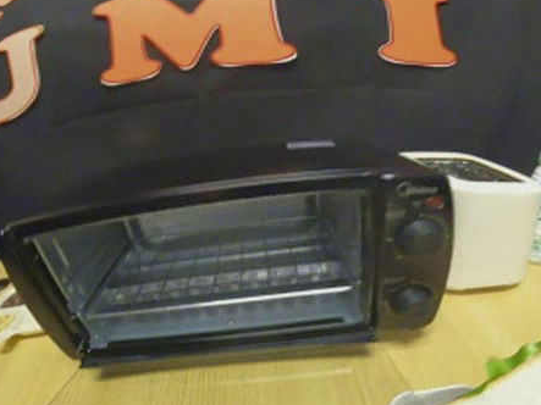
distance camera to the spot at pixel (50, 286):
34cm
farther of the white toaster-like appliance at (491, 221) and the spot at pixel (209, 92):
the spot at pixel (209, 92)
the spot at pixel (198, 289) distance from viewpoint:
43cm
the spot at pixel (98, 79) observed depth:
70cm
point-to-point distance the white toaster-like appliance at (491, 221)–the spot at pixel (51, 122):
79cm
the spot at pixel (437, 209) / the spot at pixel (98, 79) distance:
68cm
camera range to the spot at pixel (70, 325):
35cm
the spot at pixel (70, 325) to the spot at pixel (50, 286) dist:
6cm
